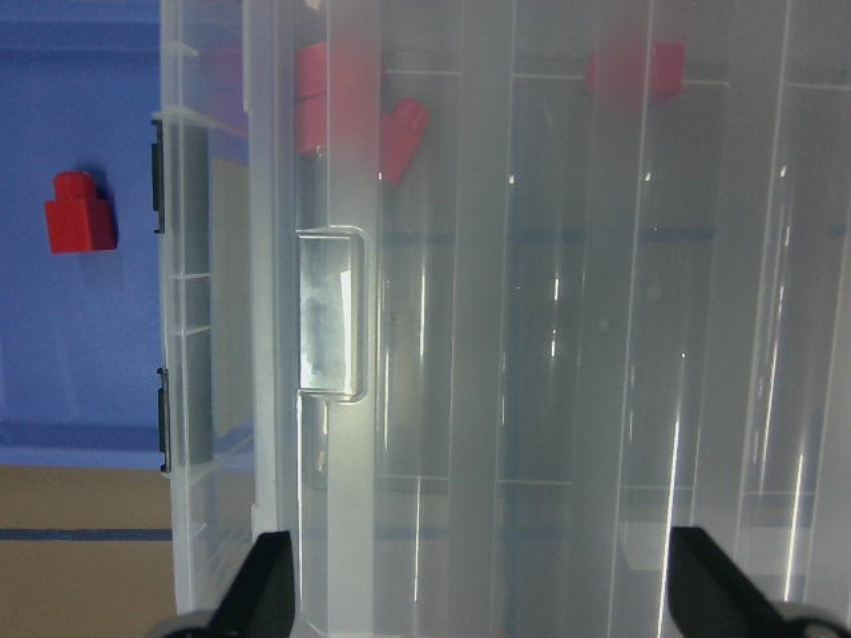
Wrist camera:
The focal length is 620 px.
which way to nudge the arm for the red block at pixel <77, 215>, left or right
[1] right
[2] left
2
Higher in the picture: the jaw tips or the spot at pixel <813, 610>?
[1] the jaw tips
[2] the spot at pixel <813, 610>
1
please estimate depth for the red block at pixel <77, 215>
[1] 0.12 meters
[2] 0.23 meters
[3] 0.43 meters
3
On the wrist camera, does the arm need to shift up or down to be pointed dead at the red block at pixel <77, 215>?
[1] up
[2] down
1
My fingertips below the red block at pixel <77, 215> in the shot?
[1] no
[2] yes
2
